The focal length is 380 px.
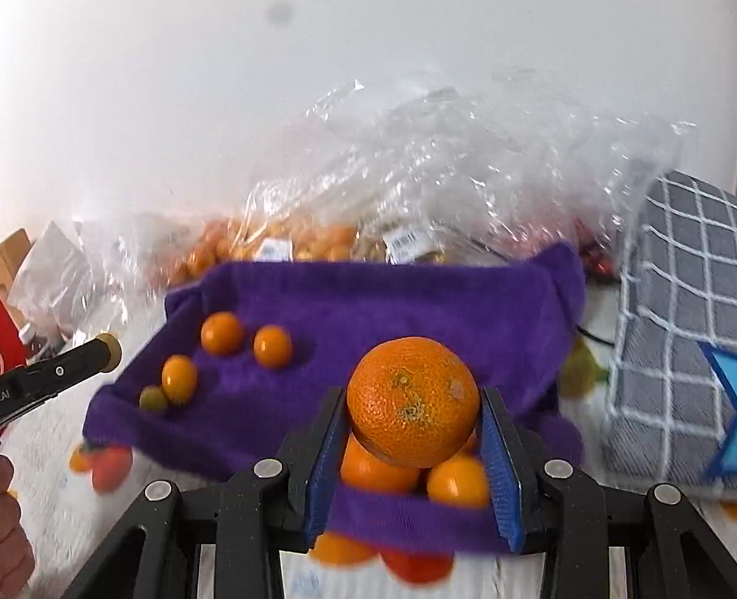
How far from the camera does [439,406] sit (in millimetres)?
99

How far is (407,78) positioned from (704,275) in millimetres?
375

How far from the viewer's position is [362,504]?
0.159 m

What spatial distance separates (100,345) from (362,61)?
1.304ft

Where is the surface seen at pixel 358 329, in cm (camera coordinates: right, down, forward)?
(-0.8, 2.5, 31.3)

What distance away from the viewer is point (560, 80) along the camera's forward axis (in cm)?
34.1

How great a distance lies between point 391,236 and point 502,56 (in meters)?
0.251

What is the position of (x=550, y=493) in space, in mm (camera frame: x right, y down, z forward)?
(38, 42, 66)

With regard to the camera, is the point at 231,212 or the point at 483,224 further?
the point at 231,212

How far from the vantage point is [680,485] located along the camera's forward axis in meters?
0.128

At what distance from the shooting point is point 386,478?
170mm

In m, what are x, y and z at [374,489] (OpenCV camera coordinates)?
(0.001, 0.093, 0.167)

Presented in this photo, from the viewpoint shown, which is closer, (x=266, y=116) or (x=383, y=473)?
(x=383, y=473)

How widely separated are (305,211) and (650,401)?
0.391 m

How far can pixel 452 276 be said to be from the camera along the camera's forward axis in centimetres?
30.7

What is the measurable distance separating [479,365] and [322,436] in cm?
18.7

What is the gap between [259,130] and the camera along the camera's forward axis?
1.496ft

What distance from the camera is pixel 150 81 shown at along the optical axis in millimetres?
435

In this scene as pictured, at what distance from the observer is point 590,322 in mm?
269

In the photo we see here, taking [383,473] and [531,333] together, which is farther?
[531,333]

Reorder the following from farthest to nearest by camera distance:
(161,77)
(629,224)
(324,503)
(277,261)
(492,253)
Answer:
1. (161,77)
2. (277,261)
3. (492,253)
4. (629,224)
5. (324,503)

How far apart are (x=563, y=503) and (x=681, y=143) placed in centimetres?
36.5

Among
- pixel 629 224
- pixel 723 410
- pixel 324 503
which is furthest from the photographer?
pixel 629 224
